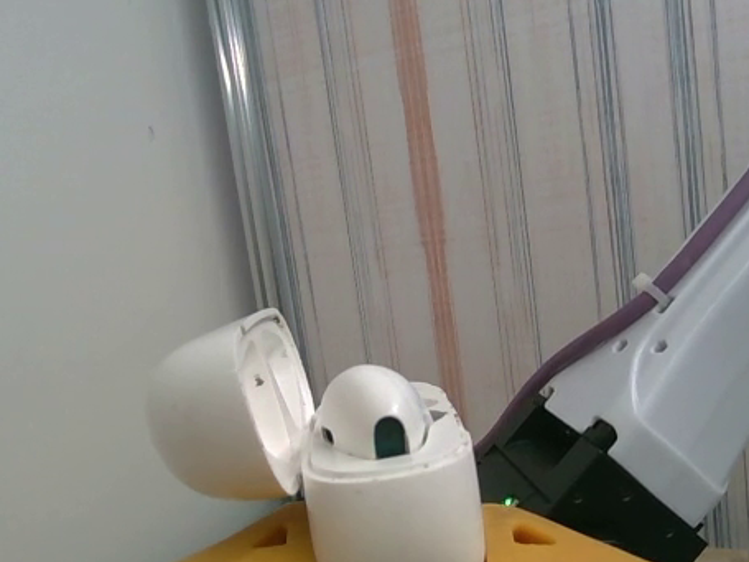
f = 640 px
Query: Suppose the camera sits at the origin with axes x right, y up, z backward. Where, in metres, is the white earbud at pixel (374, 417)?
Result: (-0.003, -0.013, -0.071)
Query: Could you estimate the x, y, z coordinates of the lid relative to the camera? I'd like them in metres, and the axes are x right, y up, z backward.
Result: (-0.019, -0.011, -0.074)
